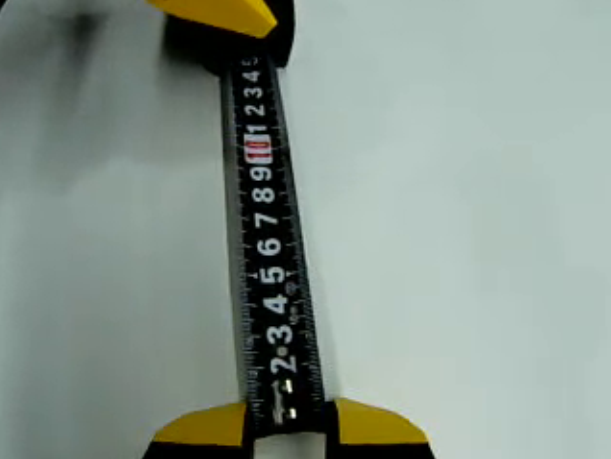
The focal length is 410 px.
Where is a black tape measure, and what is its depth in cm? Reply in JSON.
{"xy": [283, 388], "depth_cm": 10.7}
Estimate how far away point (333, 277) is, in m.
0.142
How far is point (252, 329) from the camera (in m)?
0.115
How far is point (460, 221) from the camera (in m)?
0.147
